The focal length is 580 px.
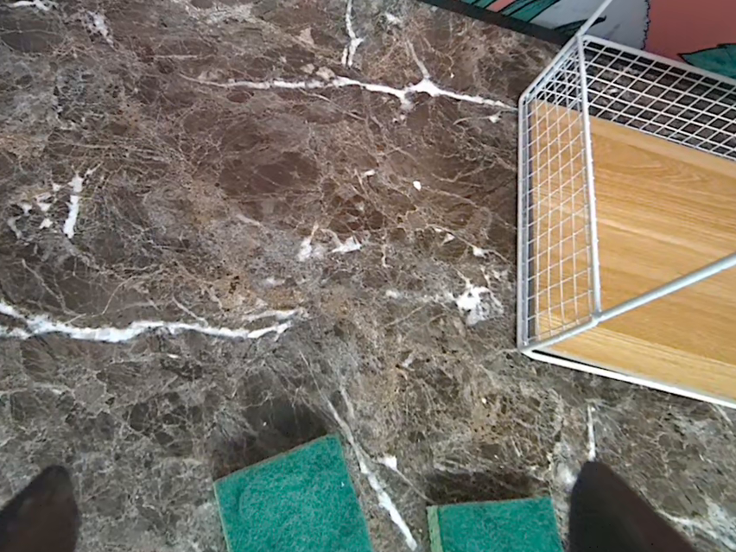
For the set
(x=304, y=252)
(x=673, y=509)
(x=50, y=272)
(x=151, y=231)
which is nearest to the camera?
(x=50, y=272)

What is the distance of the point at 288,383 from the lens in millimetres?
362

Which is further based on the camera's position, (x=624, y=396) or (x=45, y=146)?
(x=624, y=396)

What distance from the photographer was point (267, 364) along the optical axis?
361 millimetres

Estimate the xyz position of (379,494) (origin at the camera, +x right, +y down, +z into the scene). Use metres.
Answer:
(0.004, 0.112, 0.362)

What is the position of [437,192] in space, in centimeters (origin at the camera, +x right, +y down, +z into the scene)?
(4.9, -6.0, 43.3)

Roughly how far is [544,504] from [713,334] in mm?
182

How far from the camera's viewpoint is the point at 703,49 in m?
0.56

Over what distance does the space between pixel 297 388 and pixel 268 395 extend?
0.059 ft

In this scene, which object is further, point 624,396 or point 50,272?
point 624,396

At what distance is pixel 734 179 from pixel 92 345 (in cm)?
50.6

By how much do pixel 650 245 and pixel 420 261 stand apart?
17.9cm

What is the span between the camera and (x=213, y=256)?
1.210 ft

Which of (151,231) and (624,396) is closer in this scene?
(151,231)

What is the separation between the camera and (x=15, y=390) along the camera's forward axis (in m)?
0.32

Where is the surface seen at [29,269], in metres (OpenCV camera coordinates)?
(-0.201, -0.004, 0.333)

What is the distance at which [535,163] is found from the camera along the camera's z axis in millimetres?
449

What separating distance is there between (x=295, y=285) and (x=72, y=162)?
16.2 centimetres

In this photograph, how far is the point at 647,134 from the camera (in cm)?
49.4

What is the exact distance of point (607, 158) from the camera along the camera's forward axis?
473 millimetres

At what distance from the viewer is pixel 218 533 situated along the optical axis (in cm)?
33.1

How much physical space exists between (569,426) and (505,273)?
0.321 ft

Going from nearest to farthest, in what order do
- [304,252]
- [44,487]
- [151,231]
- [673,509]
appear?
[44,487] < [151,231] < [304,252] < [673,509]
